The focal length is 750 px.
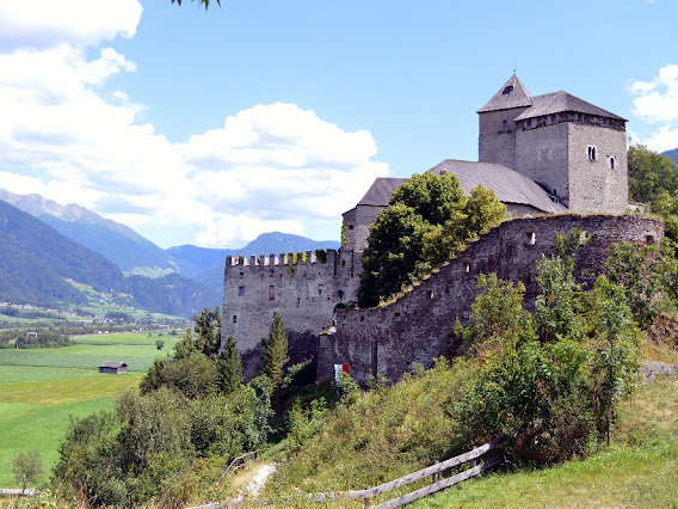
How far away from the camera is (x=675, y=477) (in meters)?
15.0

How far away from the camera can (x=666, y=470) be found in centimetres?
1546

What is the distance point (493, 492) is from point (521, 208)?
39572 millimetres

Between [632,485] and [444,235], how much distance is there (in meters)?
25.9

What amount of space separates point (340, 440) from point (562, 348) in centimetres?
1044

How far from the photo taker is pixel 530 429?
18157 mm

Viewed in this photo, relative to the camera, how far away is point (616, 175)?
2386 inches

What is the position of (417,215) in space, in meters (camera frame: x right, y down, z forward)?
(4.74, -2.35, 45.44)

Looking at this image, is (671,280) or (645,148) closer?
(671,280)

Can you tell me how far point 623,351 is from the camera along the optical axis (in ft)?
58.0

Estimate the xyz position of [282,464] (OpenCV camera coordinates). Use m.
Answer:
(-2.08, 7.70, 27.67)

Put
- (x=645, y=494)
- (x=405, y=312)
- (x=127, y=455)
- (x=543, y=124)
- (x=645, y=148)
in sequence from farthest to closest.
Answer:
(x=645, y=148), (x=543, y=124), (x=127, y=455), (x=405, y=312), (x=645, y=494)

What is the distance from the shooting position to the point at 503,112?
66525mm

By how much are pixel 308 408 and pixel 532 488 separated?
93.4ft

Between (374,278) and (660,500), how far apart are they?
1271 inches

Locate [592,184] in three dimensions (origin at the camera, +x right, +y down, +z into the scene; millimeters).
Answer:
(20437, -5625, 60121)

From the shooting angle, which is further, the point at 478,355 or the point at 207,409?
the point at 207,409

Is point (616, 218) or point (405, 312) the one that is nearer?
point (616, 218)

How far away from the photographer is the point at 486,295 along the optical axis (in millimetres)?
28873

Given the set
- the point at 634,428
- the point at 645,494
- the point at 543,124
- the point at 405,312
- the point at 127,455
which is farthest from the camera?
the point at 543,124

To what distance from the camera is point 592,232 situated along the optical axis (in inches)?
1111

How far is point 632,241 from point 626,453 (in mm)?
12979

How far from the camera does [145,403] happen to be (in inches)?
1785
